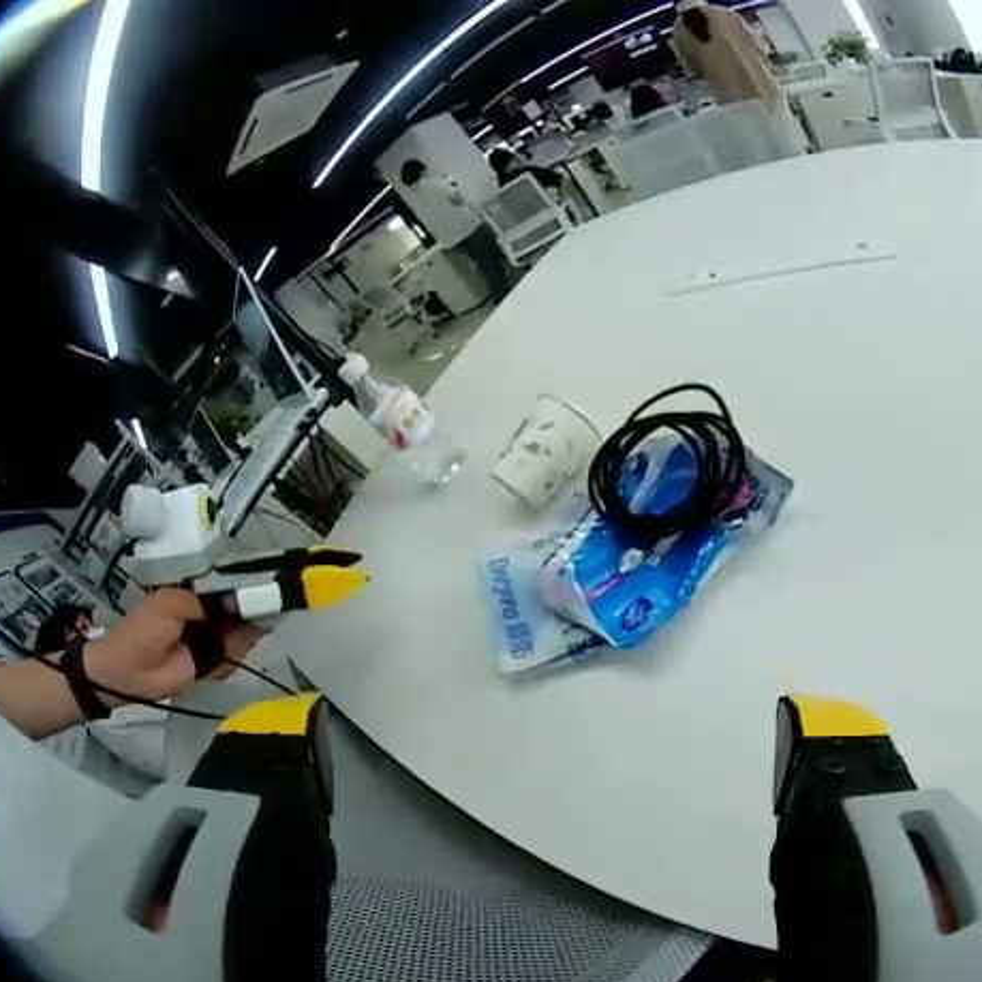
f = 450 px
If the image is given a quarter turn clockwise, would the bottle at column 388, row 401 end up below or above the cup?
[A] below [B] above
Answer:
[B]
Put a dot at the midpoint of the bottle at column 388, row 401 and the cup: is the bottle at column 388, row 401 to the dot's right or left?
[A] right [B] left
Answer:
[B]
